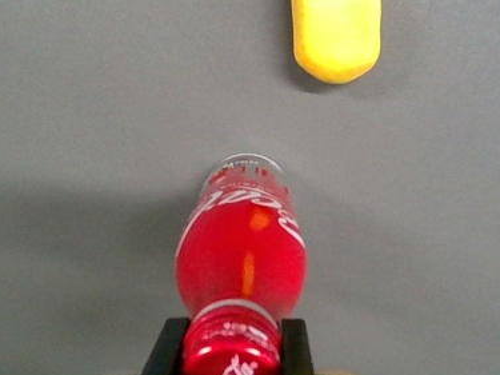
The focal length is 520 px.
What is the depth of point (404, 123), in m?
0.299
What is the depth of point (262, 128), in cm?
29.8
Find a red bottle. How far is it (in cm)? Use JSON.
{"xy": [242, 250], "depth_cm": 17.3}
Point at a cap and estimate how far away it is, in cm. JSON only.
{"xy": [232, 340], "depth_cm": 12.6}
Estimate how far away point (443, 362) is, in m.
0.332
